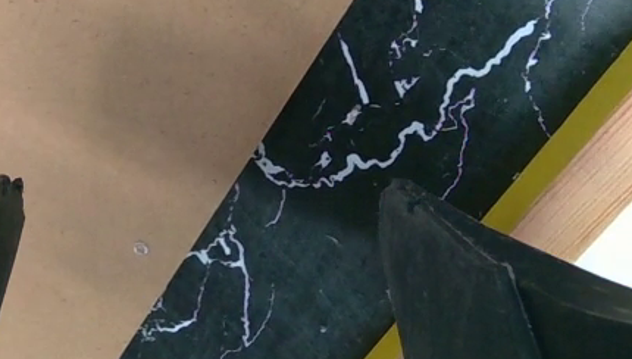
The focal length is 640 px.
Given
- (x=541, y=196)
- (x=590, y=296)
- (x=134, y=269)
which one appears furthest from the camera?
(x=134, y=269)

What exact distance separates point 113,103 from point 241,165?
41 millimetres

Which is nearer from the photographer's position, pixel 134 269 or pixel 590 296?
pixel 590 296

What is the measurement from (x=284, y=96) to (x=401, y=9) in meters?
0.036

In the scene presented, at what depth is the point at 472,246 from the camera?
0.342 ft

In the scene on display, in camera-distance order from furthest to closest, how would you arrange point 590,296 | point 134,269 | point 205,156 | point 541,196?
point 134,269 → point 205,156 → point 541,196 → point 590,296

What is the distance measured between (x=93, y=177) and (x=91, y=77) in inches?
1.26

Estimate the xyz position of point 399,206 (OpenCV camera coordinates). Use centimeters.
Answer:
(1.7, 0.5, 13.8)

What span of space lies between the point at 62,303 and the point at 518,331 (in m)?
0.170

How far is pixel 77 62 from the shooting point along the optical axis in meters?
0.172

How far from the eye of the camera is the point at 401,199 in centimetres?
13.7

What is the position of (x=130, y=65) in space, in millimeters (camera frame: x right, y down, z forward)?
(-51, -31, 169)

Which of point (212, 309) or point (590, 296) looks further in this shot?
point (212, 309)

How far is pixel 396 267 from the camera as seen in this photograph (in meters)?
0.141

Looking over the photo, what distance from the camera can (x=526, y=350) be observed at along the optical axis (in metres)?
0.084

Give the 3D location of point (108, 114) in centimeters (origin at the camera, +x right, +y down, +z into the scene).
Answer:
(-6.0, -1.9, 17.7)

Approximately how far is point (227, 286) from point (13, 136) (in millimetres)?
81

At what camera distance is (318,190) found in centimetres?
17.6

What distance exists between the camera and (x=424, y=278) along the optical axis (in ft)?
0.404

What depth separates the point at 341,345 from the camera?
19.5 centimetres

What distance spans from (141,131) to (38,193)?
4.6cm

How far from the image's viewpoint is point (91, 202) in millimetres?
191

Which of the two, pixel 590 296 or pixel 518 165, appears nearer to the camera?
pixel 590 296
